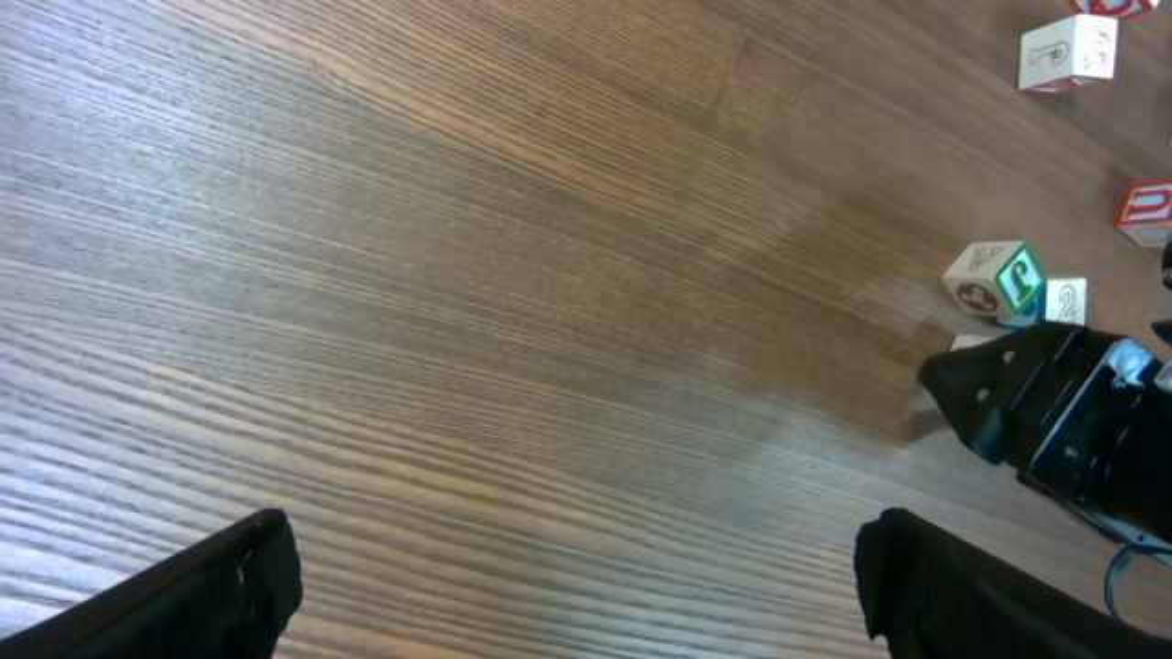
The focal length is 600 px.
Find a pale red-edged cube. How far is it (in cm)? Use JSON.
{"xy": [1145, 213], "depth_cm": 35.7}
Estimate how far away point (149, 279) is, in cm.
21.7
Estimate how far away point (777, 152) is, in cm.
29.0
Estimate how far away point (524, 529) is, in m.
0.270
